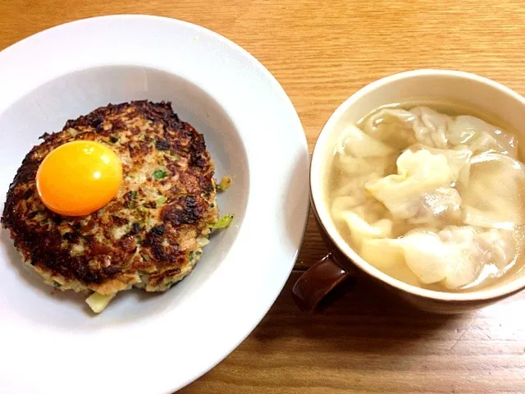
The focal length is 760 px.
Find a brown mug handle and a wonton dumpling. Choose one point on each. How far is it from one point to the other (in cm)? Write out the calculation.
Brown mug handle: pixel (318, 282), depth ≈ 33.2 cm
Wonton dumpling: pixel (443, 254), depth ≈ 33.4 cm
Offset across the image ≈ 5.6 cm
Depth offset = 33.4 - 33.2 = 0.2 cm
Total distance = sqrt(offset across the image^2 + depth offset^2) = sqrt(5.6^2 + 0.2^2) = 5.6 cm
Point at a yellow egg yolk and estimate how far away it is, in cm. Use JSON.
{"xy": [79, 178], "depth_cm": 38.6}
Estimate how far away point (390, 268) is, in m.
0.338
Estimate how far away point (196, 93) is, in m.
0.440
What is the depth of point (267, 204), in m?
0.386
